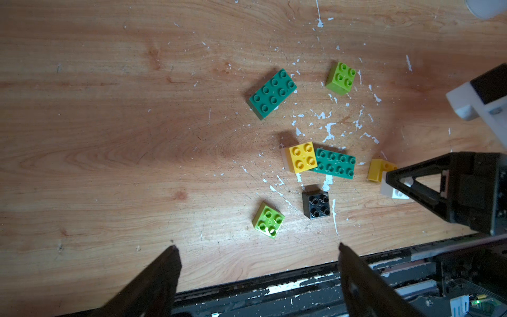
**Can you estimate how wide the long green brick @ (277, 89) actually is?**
That'd be about 0.032 meters.

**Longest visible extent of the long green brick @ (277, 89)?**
My estimate is 0.067 meters.

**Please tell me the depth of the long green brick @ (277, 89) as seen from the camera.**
I'd estimate 0.241 meters.

